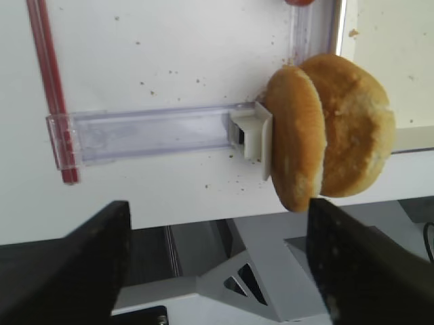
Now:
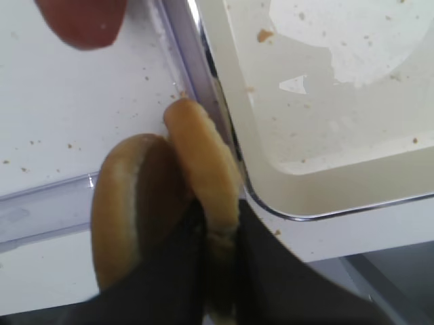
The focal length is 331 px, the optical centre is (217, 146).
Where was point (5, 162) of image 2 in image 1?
[141, 83]
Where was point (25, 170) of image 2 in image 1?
[153, 94]
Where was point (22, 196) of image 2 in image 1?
[140, 115]
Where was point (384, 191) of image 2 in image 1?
[398, 146]
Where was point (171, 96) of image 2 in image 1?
[282, 59]
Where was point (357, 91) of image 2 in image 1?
[391, 82]
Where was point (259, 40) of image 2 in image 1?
[349, 36]
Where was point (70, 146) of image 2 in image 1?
[198, 81]
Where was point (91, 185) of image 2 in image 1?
[199, 116]
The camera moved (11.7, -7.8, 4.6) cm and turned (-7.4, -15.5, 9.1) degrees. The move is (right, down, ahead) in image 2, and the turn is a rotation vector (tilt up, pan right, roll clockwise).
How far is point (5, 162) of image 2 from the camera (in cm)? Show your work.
In image 1: (141, 83)
Lens distortion: small
Without the rotation = (141, 83) rotated by (7.4, 15.5, -9.1) degrees = (218, 46)
Parallax in x = 218 − 5 = 213 px
Pixels from centre = 218 − 217 = 1 px
Depth = (focal length × move right − pixels from centre × move ahead) / parallax = (331 × 11.7 − 1 × 4.6) / 213 = (3872.7 − 4.6) / 213 = 3868.1 / 213 = 18.2 cm
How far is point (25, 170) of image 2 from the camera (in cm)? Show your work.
In image 1: (153, 94)
Lens distortion: small
Without the rotation = (153, 94) rotated by (7.4, 15.5, -9.1) degrees = (232, 54)
Parallax in x = 232 − 25 = 207 px
Pixels from centre = 232 − 217 = 15 px
Depth = (focal length × move right − pixels from centre × move ahead) / parallax = (331 × 11.7 − 15 × 4.6) / 207 = (3872.7 − 69) / 207 = 3803.7 / 207 = 18.4 cm
